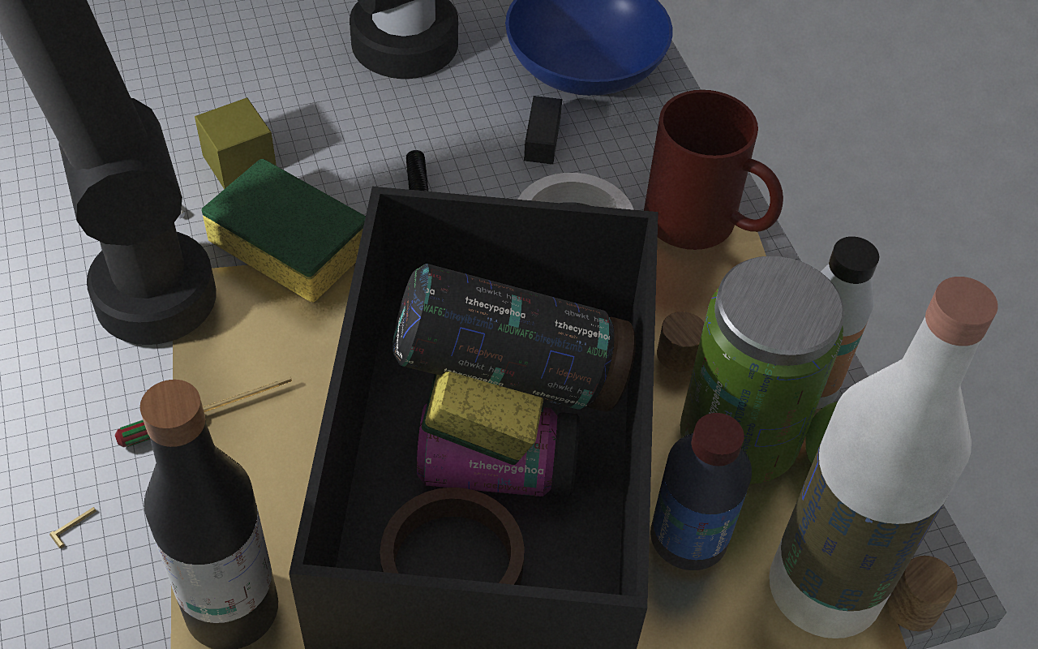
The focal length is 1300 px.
Query: Exceeds 0.1 m in width: the bottle at (701,494)? Answer yes or no.
Result: no
Query: depth of the bottle at (701,494)
Result: Close to 0.800 m.
Query: camera to the hex key at (68,526) distance pls
Result: Roughly 0.871 m.
